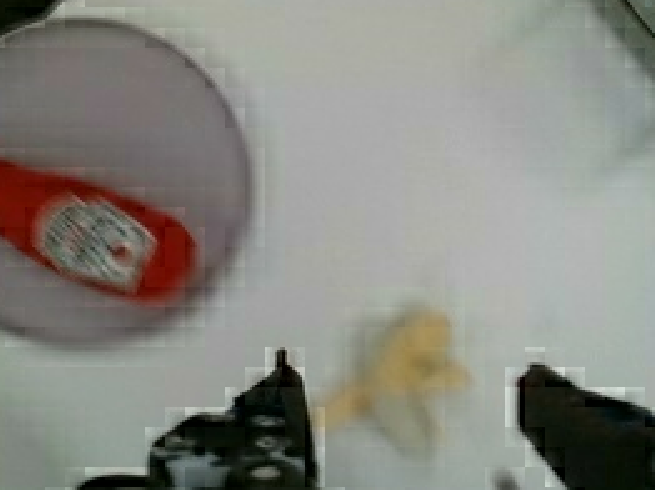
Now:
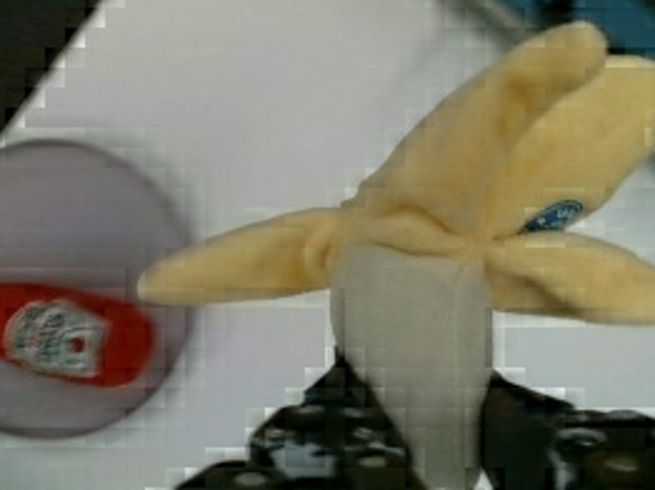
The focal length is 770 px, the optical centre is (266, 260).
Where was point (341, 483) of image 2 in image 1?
on the gripper
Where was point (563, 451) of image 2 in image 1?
on the gripper
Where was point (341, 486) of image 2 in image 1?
on the gripper
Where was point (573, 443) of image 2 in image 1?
on the gripper
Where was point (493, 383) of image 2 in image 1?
on the gripper
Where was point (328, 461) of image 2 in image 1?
on the gripper
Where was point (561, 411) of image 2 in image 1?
on the gripper
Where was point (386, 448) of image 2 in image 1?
on the gripper
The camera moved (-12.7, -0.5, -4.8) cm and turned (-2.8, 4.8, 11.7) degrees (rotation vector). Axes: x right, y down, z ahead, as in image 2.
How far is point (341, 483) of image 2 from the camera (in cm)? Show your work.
Same point in image 1: it moves with the camera, so can't triangulate
Depth ≈ 10.7 cm
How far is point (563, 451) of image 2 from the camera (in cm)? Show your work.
Same point in image 1: it moves with the camera, so can't triangulate
Depth ≈ 12.4 cm
